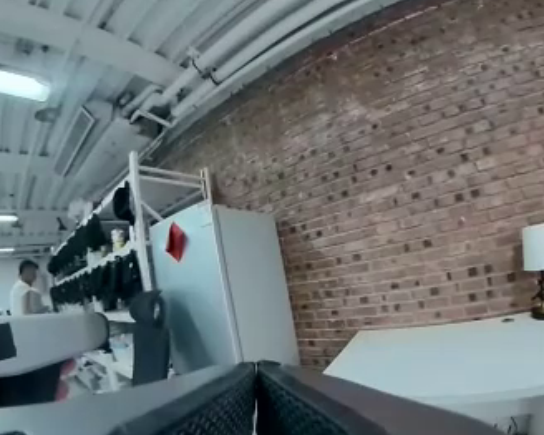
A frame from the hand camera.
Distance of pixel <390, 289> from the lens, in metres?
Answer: 1.19 m from the camera.
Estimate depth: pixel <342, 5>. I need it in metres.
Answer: 1.19 m from the camera.
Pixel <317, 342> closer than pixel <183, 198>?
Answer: Yes
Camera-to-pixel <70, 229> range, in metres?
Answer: Somewhere near 2.87 m.
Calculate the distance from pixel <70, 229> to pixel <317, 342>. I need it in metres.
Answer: Just about 3.45 m.
